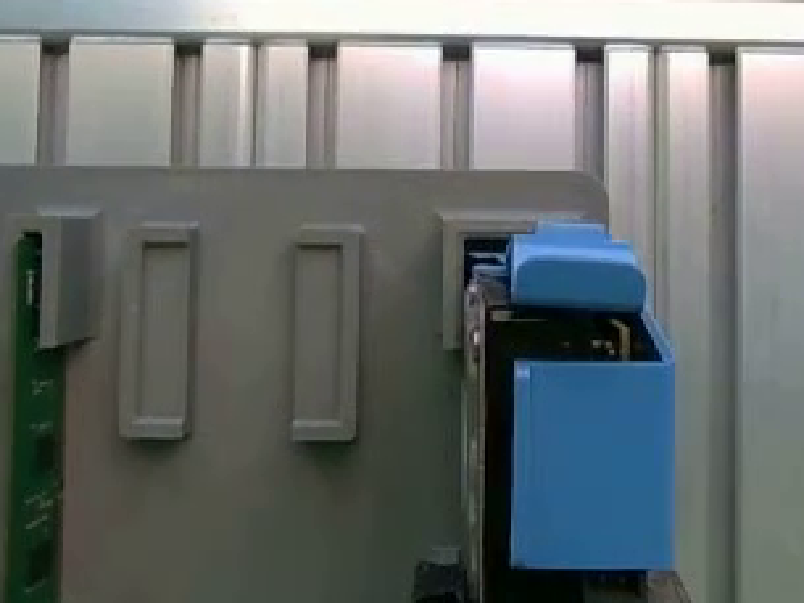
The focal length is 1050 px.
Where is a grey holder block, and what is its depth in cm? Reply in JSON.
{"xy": [330, 248], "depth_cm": 29.1}
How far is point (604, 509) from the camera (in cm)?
12.5
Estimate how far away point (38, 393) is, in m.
0.277
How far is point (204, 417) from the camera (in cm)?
29.2
